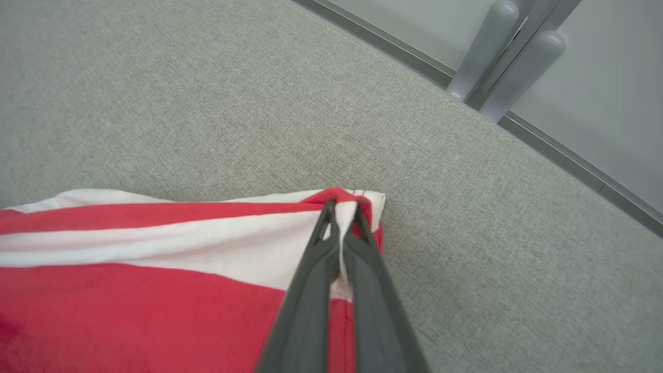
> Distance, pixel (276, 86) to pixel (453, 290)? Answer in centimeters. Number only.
18.1
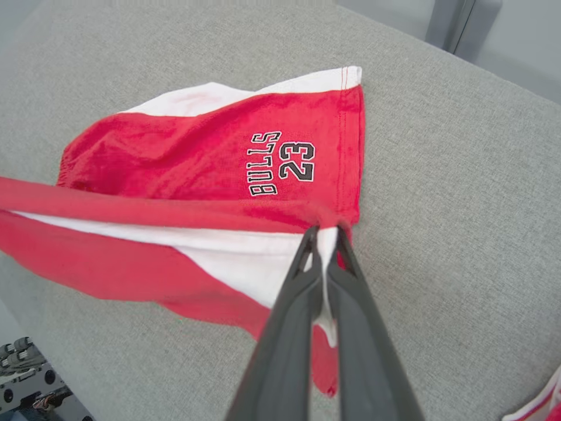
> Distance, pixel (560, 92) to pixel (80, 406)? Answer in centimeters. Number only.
82.6
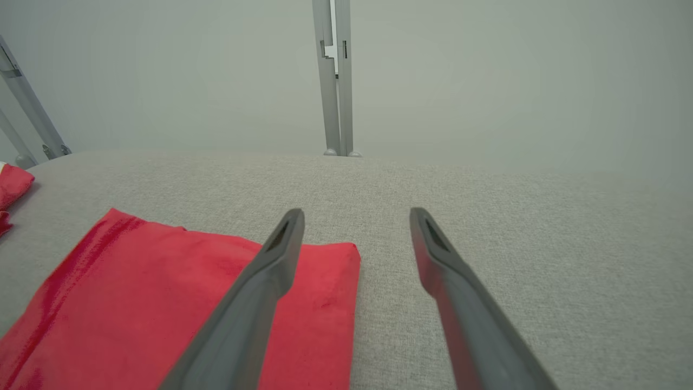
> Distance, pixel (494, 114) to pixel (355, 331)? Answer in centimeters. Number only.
61.1
